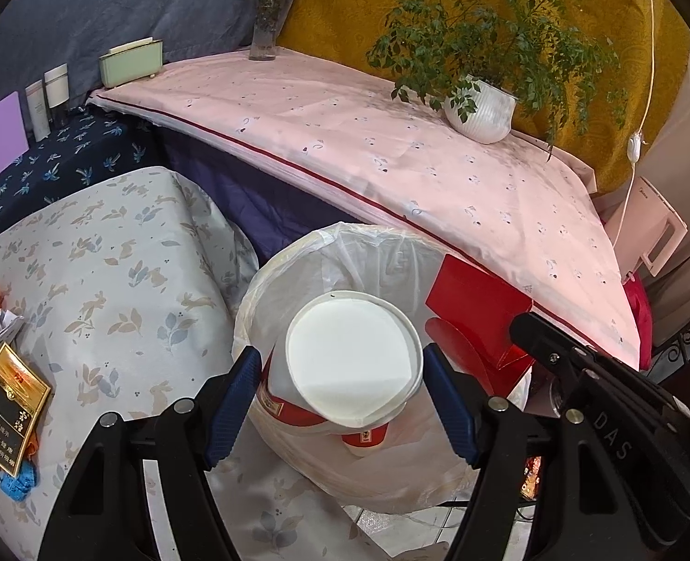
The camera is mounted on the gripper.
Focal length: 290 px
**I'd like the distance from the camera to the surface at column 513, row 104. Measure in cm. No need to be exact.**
44 cm

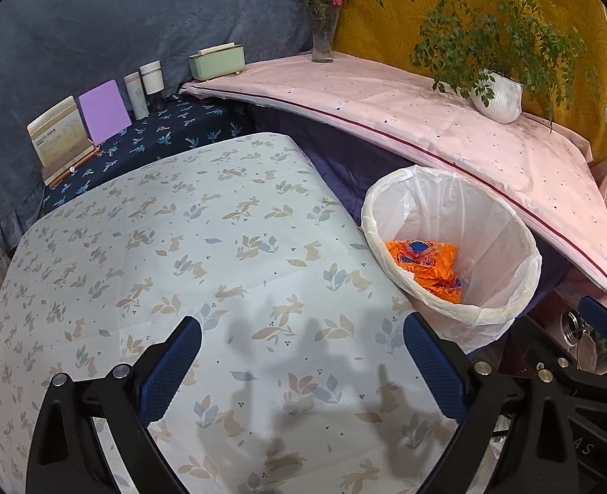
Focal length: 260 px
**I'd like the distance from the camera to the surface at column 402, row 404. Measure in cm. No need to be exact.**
16 cm

